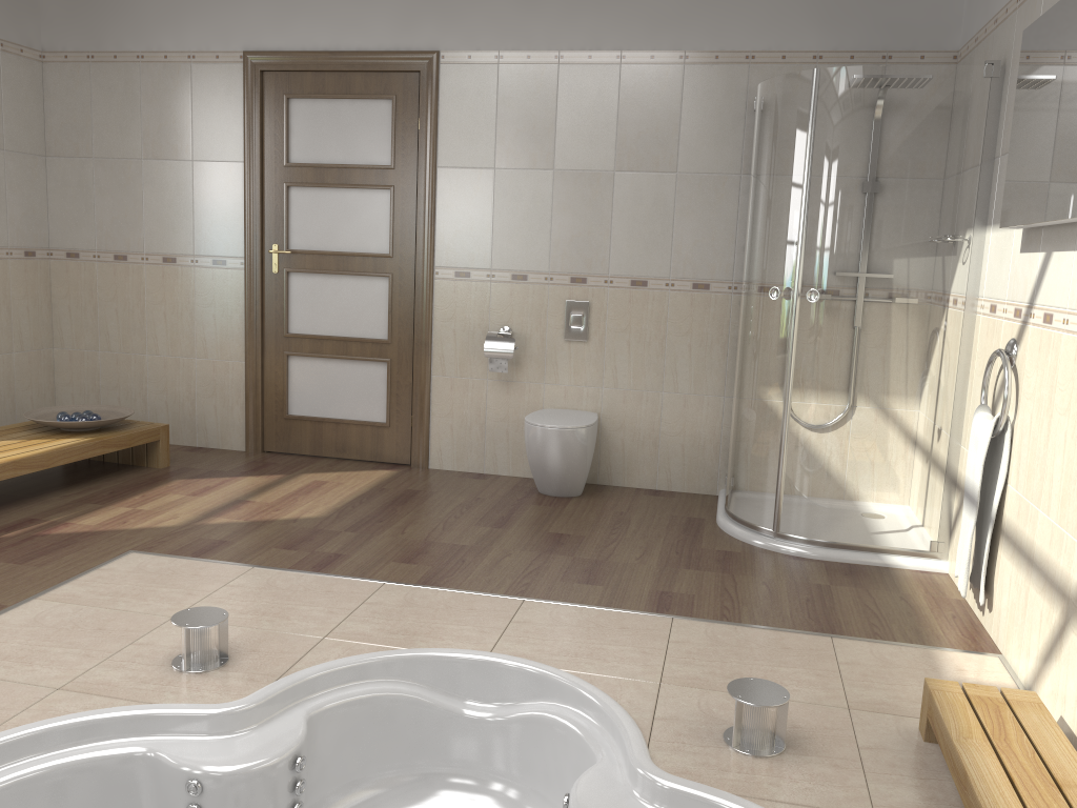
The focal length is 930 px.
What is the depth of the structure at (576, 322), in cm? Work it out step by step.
Endpoints: (577, 300), (576, 340)
Real size ≈ 20.2 cm
Apparent size = √((577 − 576)² + (340 − 300)²) = 40 px
Distance = focal length × real size / apparent size = 930 × 20.2 / 40 = 469.6 cm
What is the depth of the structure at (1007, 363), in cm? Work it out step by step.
Endpoints: (1008, 342), (995, 434)
Real size ≈ 30.4 cm
Apparent size = √((1008 − 995)² + (434 − 342)²) = 93 px
Distance = focal length × real size / apparent size = 930 × 30.4 / 93 = 304.0 cm
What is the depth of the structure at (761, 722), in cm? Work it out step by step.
Endpoints: (757, 677), (757, 756)
Real size ≈ 19.1 cm
Apparent size = 756 − 677 = 79 px
Distance = focal length × real size / apparent size = 930 × 19.1 / 79 = 224.8 cm
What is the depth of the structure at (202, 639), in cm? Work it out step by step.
Endpoints: (199, 606), (199, 672)
Real size ≈ 18.2 cm
Apparent size = 672 − 606 = 66 px
Distance = focal length × real size / apparent size = 930 × 18.2 / 66 = 256.5 cm
